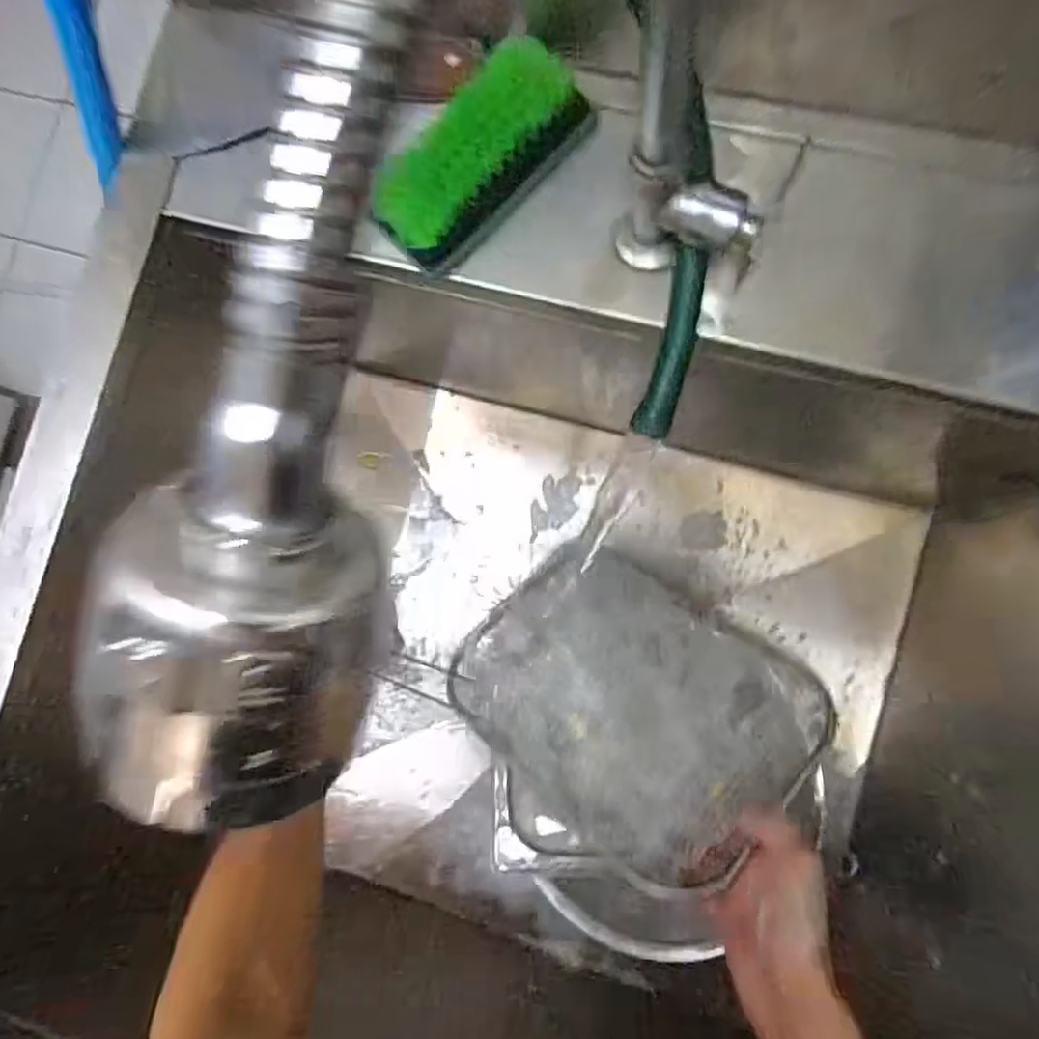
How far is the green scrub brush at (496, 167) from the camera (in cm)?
35.6
